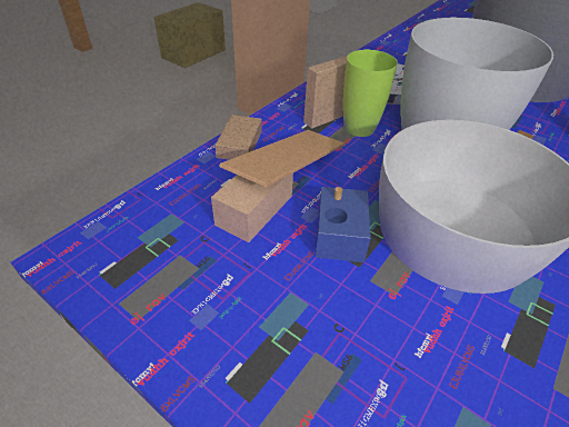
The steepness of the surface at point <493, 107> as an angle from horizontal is 86°.
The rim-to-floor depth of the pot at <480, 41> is 5.9 inches.
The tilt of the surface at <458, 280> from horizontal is 77°.
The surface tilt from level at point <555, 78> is 79°.
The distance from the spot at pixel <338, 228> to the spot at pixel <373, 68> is 12.1 inches.
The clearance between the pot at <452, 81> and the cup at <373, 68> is 0.4 inches.
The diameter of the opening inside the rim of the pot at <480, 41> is 6.7 inches.
